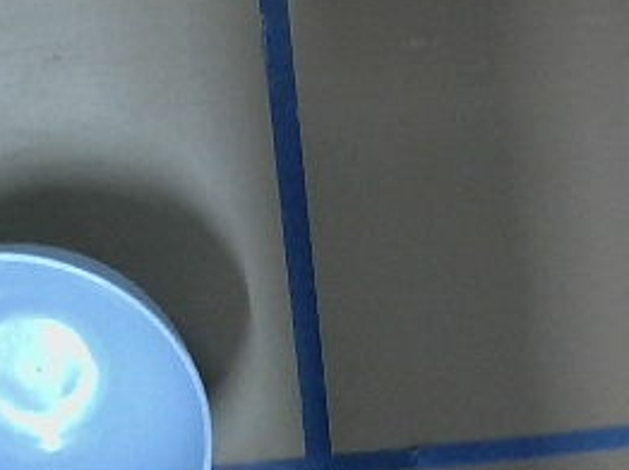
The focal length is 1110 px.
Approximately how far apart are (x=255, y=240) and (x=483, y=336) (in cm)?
9.5

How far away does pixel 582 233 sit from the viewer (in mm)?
423

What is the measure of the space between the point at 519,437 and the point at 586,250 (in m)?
0.079

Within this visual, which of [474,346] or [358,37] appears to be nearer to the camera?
[358,37]

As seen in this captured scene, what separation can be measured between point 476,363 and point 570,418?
0.144 ft

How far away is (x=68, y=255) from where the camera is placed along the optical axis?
387 millimetres

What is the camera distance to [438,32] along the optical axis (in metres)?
0.395

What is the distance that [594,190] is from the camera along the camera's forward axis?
16.45 inches

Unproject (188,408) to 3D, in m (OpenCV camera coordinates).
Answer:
(-0.045, 0.061, 0.397)

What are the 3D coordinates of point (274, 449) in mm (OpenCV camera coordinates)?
(-16, 84, 443)

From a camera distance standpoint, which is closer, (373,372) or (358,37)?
(358,37)

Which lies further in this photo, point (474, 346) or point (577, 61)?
point (474, 346)

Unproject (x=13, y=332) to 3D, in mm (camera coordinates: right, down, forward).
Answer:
(-113, 37, 415)

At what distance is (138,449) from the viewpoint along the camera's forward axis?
0.417 meters

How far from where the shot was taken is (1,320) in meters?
0.412

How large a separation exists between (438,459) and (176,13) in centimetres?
20.2

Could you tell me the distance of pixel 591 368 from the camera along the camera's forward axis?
44.0 cm

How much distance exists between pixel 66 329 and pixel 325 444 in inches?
4.37

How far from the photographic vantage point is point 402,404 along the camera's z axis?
440 millimetres

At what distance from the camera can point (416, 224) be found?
41.7 centimetres

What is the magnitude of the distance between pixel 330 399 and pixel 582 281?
10.5 cm
